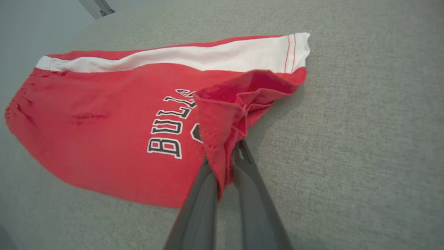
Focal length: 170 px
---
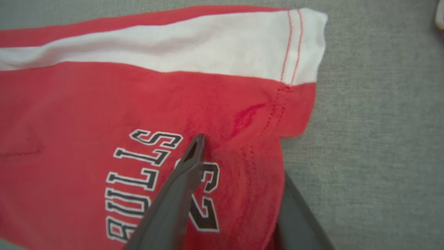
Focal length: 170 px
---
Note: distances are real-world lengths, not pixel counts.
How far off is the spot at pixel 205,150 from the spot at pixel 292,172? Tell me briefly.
Best guess: 5.0 centimetres.
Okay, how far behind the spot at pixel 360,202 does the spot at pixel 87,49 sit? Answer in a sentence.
I'd say 4.4 centimetres.
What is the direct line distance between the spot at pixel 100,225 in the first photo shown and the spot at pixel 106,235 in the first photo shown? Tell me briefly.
1.1 centimetres or so.
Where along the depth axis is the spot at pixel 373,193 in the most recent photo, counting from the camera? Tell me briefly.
Depth: 8.6 centimetres.
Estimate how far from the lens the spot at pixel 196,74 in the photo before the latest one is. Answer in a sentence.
Its depth is about 16.4 centimetres.
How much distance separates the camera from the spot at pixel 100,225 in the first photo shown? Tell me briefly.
14.7 centimetres, roughly.
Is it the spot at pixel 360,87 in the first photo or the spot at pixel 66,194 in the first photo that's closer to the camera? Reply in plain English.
Looks like the spot at pixel 360,87 in the first photo.
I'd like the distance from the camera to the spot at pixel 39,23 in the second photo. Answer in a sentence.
I'd estimate 17.1 centimetres.
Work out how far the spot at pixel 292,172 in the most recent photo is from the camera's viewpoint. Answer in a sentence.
It's 9.5 centimetres away.
